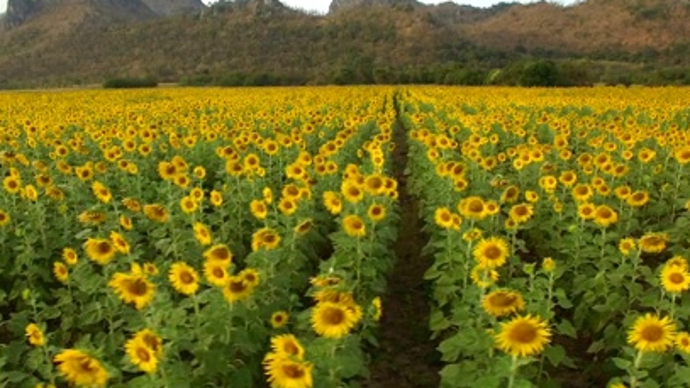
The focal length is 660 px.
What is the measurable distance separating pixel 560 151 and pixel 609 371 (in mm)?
5839

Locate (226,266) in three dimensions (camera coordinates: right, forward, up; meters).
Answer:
(-0.79, 4.30, -0.48)

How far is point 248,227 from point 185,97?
24744 mm

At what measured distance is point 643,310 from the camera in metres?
6.51

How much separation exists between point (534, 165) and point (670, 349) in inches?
236

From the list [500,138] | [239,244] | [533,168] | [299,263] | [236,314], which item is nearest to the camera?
[236,314]

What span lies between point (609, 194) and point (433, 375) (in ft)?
13.0

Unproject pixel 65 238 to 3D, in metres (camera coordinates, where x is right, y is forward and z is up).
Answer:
(-2.94, 6.66, -0.46)

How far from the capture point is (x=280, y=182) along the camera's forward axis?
32.4ft

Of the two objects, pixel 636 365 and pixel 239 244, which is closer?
pixel 636 365

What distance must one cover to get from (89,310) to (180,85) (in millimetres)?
57695

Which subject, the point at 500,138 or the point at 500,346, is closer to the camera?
the point at 500,346

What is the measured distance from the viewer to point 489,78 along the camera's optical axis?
5263 cm

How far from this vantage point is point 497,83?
51130 mm

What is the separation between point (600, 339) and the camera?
6.17 m

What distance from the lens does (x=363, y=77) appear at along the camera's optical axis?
6005cm

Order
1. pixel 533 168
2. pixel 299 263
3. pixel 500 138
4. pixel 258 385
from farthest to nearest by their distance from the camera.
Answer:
pixel 500 138 → pixel 533 168 → pixel 299 263 → pixel 258 385

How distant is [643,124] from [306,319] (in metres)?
15.6

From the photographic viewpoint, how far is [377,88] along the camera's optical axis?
43.4 meters

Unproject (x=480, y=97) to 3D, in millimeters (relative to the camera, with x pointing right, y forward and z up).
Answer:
(5639, 28301, 4050)

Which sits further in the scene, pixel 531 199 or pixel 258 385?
pixel 531 199

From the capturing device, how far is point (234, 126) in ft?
50.6

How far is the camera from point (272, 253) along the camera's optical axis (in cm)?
513
